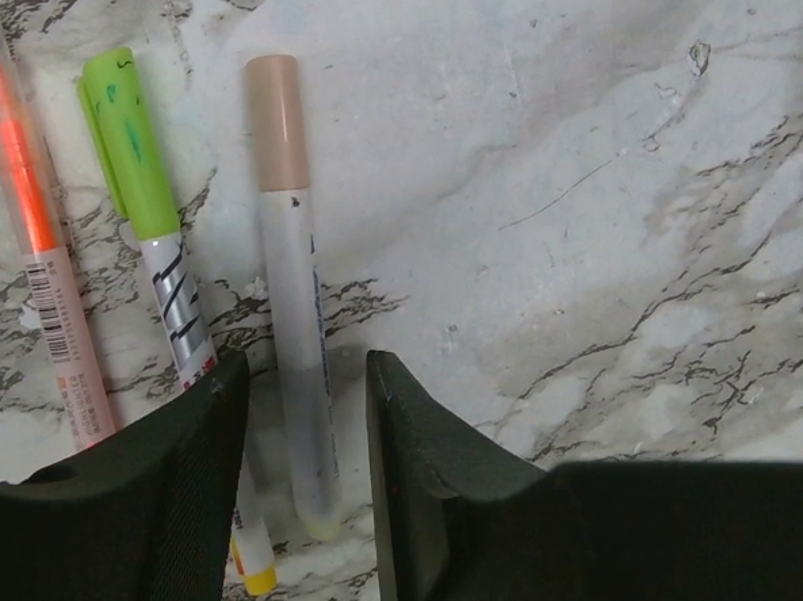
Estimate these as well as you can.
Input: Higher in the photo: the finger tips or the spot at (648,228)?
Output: The spot at (648,228)
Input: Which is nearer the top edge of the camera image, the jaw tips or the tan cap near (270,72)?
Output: The tan cap near (270,72)
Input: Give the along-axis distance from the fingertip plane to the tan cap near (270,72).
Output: Roughly 1.7in
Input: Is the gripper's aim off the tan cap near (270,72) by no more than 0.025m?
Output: No
